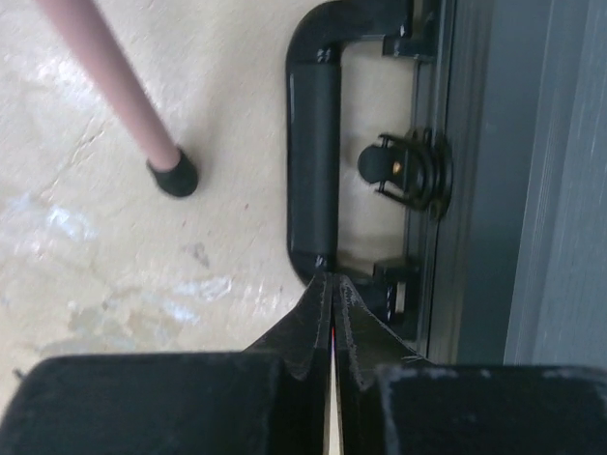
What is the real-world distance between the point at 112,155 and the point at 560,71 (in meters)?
0.195

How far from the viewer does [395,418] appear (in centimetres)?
3.0

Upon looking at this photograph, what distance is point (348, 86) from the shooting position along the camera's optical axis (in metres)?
0.202

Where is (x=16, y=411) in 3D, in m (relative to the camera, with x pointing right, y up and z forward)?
(-0.022, -0.014, 0.034)

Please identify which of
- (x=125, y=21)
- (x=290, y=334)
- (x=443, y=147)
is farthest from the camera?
(x=125, y=21)

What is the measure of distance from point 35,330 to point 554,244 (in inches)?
10.11

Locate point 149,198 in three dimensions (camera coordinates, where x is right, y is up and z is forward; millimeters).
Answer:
(-78, 15, 219)

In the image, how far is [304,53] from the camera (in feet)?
0.600

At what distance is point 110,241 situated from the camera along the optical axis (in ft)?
0.740

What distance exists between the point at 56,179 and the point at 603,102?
0.762ft

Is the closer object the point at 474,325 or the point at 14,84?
the point at 474,325

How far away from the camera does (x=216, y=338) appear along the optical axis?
0.239m

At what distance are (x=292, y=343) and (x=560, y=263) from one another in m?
0.088

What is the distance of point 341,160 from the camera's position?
211 mm

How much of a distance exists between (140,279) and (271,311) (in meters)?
0.072

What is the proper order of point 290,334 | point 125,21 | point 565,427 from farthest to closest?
1. point 125,21
2. point 290,334
3. point 565,427

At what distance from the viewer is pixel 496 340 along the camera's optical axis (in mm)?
129

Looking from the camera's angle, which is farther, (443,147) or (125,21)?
(125,21)

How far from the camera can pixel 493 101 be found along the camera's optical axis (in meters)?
0.114

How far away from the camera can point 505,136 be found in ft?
0.375

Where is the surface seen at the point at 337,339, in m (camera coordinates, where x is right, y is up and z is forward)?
(0.007, -0.024, 0.089)

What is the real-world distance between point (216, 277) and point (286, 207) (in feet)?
0.179

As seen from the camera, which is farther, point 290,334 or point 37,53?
point 37,53
